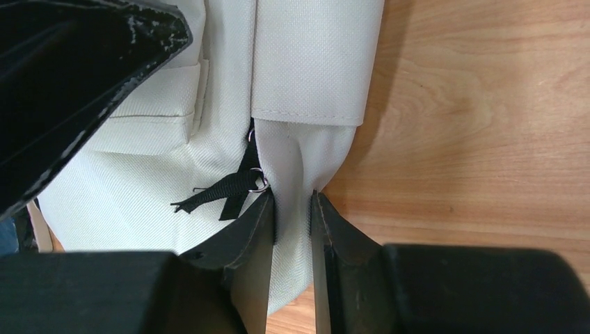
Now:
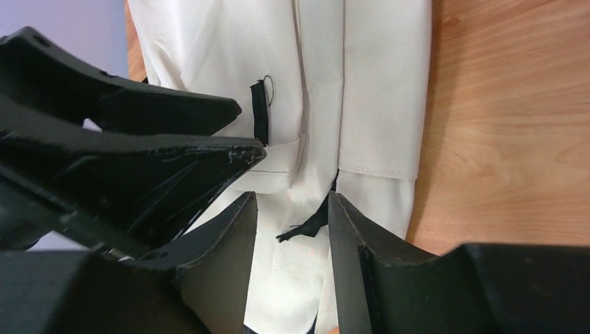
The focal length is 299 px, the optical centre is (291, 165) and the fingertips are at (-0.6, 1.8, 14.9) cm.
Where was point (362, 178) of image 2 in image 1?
[287, 127]
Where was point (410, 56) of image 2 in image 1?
out of view
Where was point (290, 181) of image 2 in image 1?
[187, 131]
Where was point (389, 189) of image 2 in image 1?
[323, 137]
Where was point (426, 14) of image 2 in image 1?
out of view
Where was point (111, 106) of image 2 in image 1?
out of view
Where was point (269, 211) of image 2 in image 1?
[159, 172]
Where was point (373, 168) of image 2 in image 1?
[302, 113]
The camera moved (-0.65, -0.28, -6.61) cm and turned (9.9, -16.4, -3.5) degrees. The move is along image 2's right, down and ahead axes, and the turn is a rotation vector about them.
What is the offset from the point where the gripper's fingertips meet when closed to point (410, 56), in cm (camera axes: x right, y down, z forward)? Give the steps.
In image 1: out of view, so can't triangulate
Depth by eye: about 15.3 cm
Right of the camera = (x - centre x) * depth / focal length = (410 - 291) * 15.3 / 299 = 6.1 cm
Down from the camera = (y - centre y) * depth / focal length = (56 - 165) * 15.3 / 299 = -5.6 cm
From the fingertips = (right, down, depth) - fingertips = (6.1, -5.6, 15.3) - (-0.6, 1.8, 14.9) = (6.7, -7.4, 0.4) cm
Between the fingers? no
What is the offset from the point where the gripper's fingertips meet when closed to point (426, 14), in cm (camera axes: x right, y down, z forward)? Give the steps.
In image 1: out of view, so can't triangulate
Depth by eye: about 14.7 cm
Right of the camera = (x - centre x) * depth / focal length = (426 - 291) * 14.7 / 299 = 6.6 cm
Down from the camera = (y - centre y) * depth / focal length = (14 - 165) * 14.7 / 299 = -7.4 cm
From the fingertips = (right, down, depth) - fingertips = (6.6, -7.4, 14.7) - (-0.6, 1.8, 14.9) = (7.2, -9.2, -0.2) cm
Between the fingers? no
